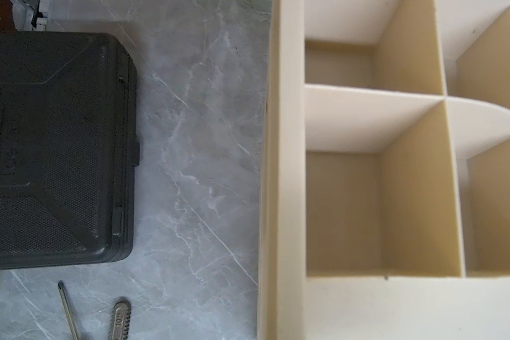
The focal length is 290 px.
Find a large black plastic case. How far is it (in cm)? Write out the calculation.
Location: (25, 198)
Edge pixels: (14, 267), (15, 32)
Apparent size = sqrt((15 - 14)**2 + (267 - 32)**2) = 235 px
Physical size ~ 22.7 cm
Depth = focal length * physical size / apparent size = 290 * 22.7 / 235 = 28.0 cm
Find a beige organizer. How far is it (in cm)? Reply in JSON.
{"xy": [446, 333], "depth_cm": 14.6}
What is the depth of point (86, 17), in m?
0.38
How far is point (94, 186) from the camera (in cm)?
28.4
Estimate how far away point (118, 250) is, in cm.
29.8
